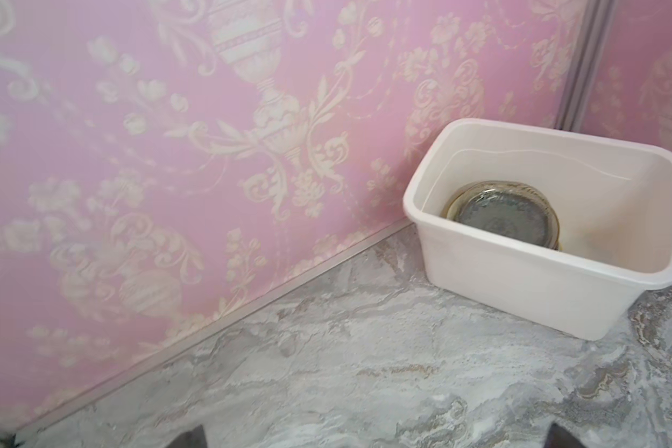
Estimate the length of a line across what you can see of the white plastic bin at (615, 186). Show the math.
Real span ≈ 26.9 cm
Edges: (530, 319), (561, 131)
Apparent span = √((561 − 530)² + (319 − 131)²) = 191 px
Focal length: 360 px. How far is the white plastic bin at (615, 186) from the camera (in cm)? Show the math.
Depth = focal length × real span ÷ apparent span = 360 × 26.9 ÷ 191 = 50.7 cm
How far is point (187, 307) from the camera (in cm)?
62.1
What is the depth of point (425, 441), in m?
0.480
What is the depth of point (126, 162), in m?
0.443
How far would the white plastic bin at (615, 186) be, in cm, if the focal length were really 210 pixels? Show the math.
Depth = focal length × real span ÷ apparent span = 210 × 26.9 ÷ 191 = 29.6 cm
